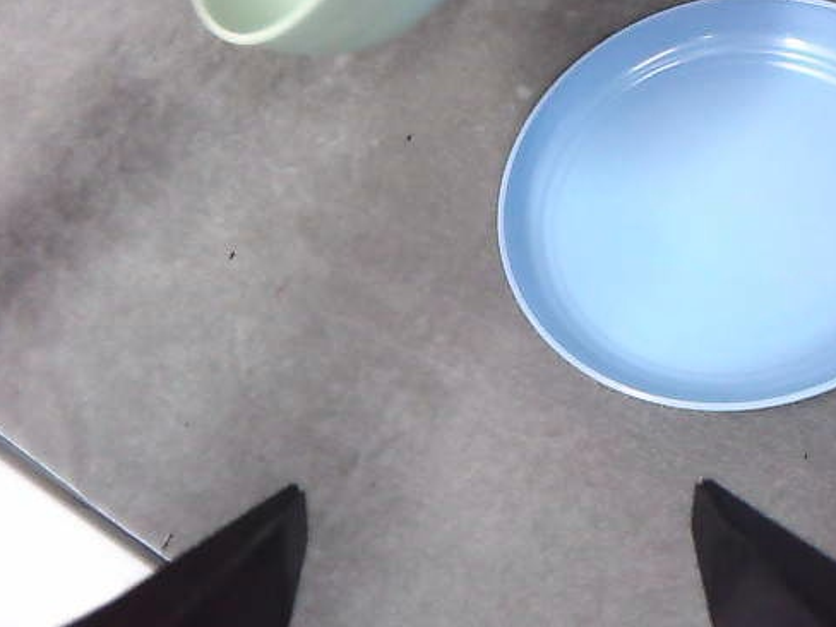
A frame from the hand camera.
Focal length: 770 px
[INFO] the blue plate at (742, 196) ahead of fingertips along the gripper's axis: 10 in
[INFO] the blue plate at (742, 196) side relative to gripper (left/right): right
